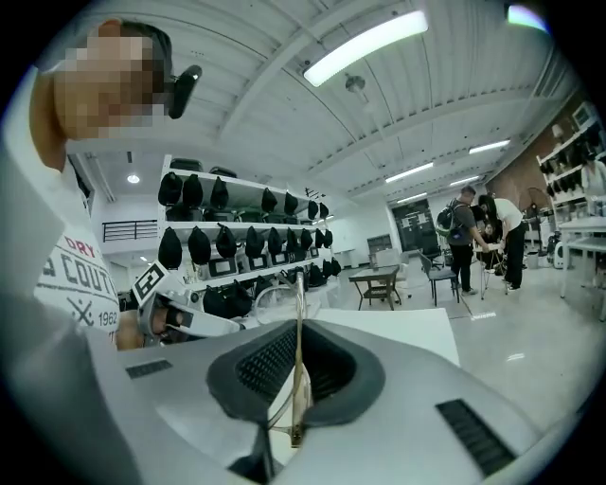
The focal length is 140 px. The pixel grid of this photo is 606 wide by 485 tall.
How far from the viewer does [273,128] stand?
1.67 meters

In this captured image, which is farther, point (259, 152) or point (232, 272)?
point (259, 152)

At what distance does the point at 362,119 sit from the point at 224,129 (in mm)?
1975

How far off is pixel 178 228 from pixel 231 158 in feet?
5.72

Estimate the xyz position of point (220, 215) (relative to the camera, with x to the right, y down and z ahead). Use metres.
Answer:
(-0.750, -0.280, 1.157)

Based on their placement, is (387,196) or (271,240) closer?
(271,240)

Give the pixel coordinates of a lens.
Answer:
(276, 297)

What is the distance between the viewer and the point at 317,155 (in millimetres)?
2496

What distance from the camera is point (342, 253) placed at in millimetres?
4952

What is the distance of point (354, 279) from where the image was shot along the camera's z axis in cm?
191.8

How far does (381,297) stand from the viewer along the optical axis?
6.169ft

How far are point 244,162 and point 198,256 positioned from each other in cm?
197.5

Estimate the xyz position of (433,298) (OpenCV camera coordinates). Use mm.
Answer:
(1993, 805, 1681)

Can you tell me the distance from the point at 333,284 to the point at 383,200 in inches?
144.14

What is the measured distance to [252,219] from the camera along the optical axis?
1.41 metres

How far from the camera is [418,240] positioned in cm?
406.4

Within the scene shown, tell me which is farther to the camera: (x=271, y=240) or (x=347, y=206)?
(x=347, y=206)

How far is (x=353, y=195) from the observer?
419.7 cm
